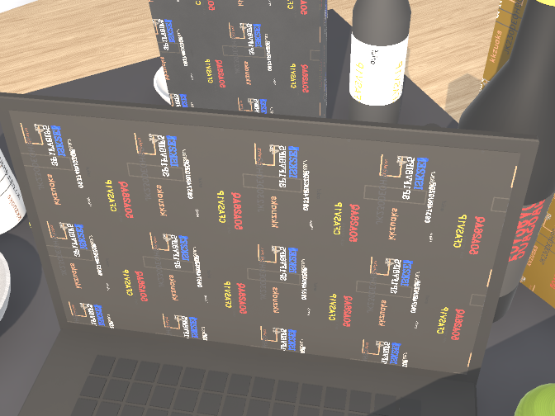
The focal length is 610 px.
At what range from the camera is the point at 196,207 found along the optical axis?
0.424 m

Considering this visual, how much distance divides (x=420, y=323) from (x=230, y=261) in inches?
5.81

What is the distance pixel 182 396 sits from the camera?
473mm

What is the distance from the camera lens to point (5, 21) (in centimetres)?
249.3

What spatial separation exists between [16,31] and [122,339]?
7.456ft

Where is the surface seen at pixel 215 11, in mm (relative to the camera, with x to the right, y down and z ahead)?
(-54, -174, 537)

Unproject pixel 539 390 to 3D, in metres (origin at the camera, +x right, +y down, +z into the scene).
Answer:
(0.186, 0.129, 0.423)

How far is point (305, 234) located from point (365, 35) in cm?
28.5

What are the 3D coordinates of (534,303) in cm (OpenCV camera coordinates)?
(22.8, 8.4, 52.9)

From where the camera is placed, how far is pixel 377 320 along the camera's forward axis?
450 mm

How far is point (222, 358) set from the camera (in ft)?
1.624

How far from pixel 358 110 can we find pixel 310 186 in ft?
1.027

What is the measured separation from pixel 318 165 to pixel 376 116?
0.317 m

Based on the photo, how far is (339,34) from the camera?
853 millimetres

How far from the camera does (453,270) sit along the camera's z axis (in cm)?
41.1

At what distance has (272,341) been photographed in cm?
48.4

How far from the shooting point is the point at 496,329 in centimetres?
51.3
